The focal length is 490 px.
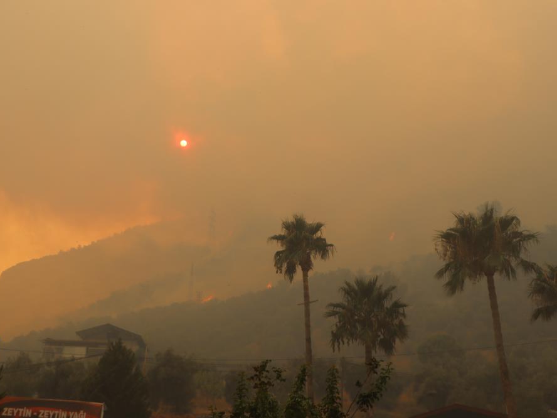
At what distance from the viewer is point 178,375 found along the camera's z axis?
62459 millimetres

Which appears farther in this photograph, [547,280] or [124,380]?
[124,380]

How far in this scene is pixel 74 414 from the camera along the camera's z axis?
3281cm

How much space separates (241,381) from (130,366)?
38.3m

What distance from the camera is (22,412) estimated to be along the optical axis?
3412cm

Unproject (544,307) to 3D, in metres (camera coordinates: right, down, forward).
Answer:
(16.14, 5.97, 30.26)

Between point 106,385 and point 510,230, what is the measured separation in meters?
35.4

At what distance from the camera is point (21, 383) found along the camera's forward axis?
6126 centimetres

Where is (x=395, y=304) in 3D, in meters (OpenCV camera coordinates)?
(8.34, 6.83, 35.31)

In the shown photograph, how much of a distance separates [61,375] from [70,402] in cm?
2851

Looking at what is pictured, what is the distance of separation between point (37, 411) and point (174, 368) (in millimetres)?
30109

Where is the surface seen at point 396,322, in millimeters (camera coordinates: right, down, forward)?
(8357, 8016, 34997)

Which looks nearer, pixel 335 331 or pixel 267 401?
pixel 267 401

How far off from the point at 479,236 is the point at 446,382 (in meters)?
50.4

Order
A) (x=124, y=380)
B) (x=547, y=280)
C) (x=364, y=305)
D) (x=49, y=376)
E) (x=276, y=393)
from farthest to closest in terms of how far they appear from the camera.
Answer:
(x=276, y=393)
(x=49, y=376)
(x=124, y=380)
(x=364, y=305)
(x=547, y=280)

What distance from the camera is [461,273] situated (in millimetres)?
31047

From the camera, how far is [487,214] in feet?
102

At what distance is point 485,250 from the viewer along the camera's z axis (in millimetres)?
30733

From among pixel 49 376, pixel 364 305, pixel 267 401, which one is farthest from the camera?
pixel 49 376

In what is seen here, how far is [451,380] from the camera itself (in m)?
74.3

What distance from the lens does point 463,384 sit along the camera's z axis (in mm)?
72401

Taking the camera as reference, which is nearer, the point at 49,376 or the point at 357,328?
the point at 357,328

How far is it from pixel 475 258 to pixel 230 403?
49.9m
